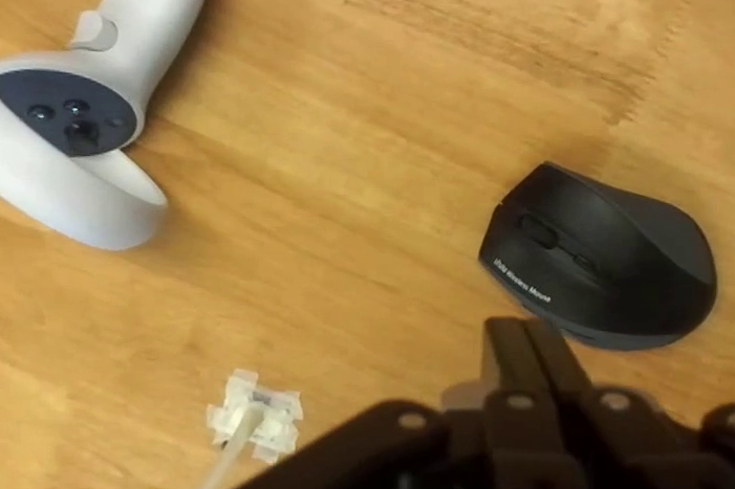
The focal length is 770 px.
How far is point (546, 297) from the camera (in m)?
0.324
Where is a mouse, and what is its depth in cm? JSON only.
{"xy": [600, 263], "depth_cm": 31.8}
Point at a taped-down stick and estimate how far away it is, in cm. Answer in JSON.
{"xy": [233, 446], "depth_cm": 36.5}
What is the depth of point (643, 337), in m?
0.328
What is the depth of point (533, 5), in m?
0.329
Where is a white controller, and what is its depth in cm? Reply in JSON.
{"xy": [69, 105], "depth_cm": 32.5}
